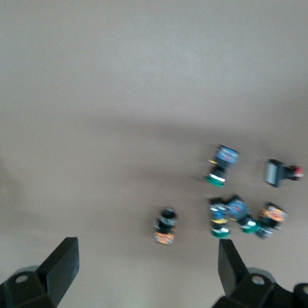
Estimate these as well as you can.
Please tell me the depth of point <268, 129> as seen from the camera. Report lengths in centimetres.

47.6 cm

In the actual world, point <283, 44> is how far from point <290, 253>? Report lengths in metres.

0.442 m

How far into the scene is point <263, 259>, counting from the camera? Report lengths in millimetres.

545 mm

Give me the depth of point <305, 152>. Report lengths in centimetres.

48.0 cm

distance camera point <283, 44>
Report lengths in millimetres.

438 mm

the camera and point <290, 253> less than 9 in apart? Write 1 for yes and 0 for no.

0

